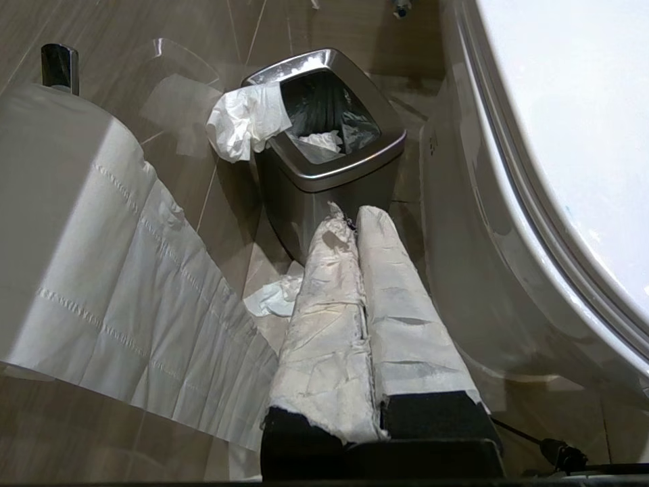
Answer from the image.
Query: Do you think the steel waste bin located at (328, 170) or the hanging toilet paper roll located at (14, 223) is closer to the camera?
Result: The hanging toilet paper roll.
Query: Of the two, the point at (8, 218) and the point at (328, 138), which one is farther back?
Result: The point at (328, 138).
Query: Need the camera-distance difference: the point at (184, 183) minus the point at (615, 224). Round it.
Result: Approximately 14 cm.
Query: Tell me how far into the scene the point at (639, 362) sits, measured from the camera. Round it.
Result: Approximately 31 cm.
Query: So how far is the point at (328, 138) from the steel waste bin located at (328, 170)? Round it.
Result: Approximately 21 cm.
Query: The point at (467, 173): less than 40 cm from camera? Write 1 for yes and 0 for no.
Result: 0
